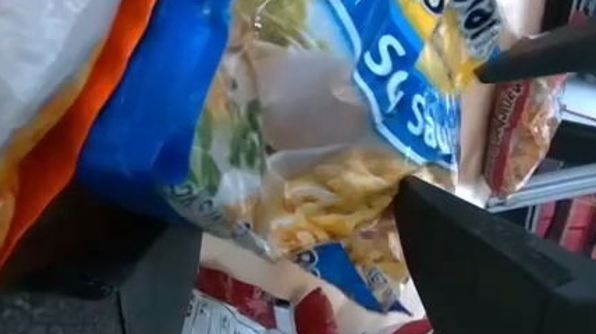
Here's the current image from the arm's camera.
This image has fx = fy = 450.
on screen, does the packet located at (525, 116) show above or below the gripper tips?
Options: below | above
above
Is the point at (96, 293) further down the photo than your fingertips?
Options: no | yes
yes
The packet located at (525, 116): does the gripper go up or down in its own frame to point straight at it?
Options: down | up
down
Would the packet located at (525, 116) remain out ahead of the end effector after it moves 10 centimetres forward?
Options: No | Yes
Yes
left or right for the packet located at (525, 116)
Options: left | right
right
